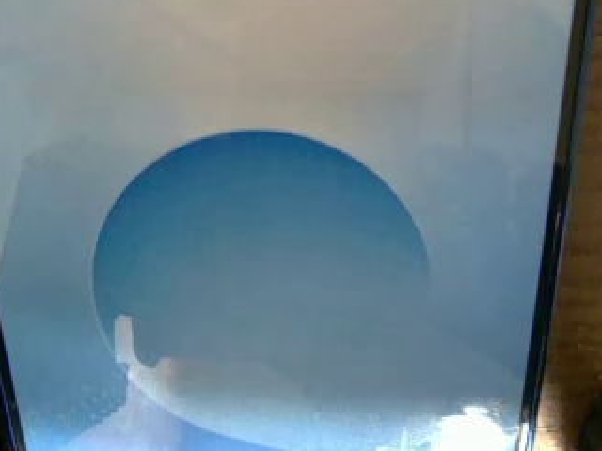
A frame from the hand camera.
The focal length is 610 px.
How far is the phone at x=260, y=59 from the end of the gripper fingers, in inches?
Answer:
About 2.2 inches.
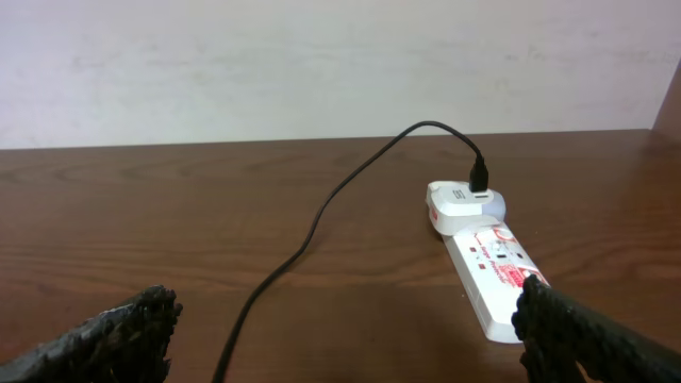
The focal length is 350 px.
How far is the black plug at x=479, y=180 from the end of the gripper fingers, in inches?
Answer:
About 11.2 inches.
